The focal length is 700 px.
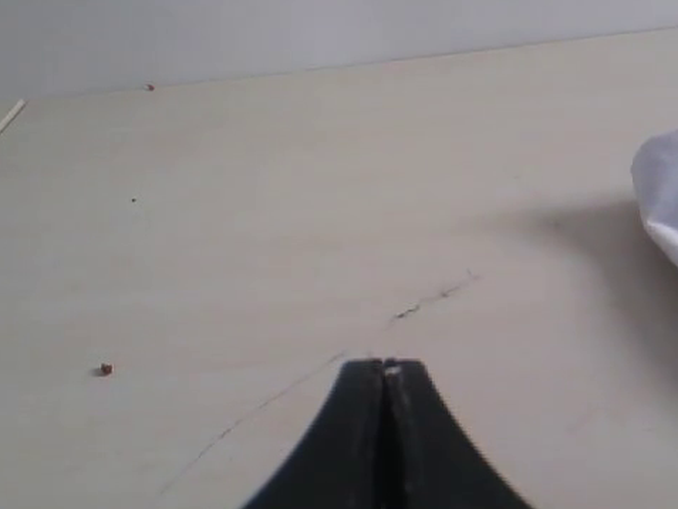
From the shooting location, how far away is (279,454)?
0.320m

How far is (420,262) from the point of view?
0.411 metres

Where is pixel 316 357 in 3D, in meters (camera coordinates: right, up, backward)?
(-0.011, -0.053, -0.363)

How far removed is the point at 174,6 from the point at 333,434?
602 mm

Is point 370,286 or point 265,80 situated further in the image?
point 265,80

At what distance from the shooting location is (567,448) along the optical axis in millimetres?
297

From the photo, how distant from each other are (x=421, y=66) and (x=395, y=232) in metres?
0.259

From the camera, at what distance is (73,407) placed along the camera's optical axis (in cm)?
36.2

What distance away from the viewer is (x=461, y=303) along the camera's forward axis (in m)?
0.378

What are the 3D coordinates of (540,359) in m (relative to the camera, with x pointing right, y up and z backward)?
(0.098, -0.051, -0.338)

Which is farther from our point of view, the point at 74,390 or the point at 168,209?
the point at 168,209

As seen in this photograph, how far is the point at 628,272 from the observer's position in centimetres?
37.7

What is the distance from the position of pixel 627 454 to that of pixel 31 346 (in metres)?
0.312

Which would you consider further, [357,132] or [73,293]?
[357,132]

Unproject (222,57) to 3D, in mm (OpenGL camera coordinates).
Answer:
(-109, 184, -656)

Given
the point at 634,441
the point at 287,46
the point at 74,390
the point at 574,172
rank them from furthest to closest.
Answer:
1. the point at 287,46
2. the point at 574,172
3. the point at 74,390
4. the point at 634,441

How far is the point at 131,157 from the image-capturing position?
22.39 inches

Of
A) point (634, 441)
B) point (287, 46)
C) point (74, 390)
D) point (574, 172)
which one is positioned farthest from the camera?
point (287, 46)

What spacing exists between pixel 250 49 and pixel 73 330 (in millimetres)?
342

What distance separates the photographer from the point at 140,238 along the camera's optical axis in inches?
18.66

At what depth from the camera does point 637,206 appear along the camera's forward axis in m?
0.424

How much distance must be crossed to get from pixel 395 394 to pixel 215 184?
1.425 feet

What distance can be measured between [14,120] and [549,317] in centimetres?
53.0
